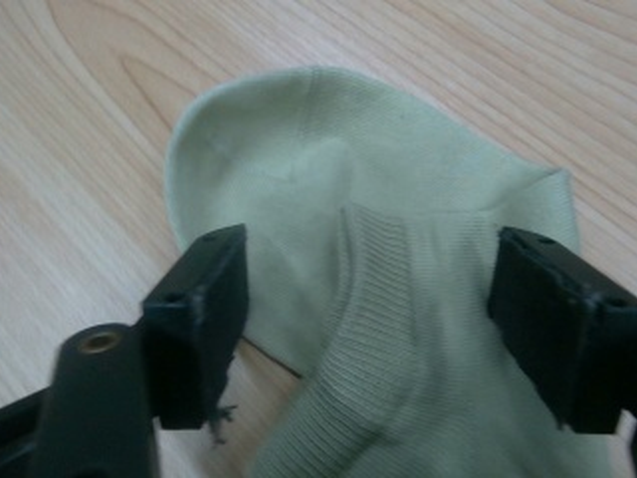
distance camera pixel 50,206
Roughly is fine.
12 centimetres
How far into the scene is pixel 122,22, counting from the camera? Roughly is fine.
14 centimetres
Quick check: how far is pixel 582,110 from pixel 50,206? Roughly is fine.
15 centimetres
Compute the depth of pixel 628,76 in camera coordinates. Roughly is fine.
13 centimetres
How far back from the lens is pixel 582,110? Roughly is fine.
13 centimetres
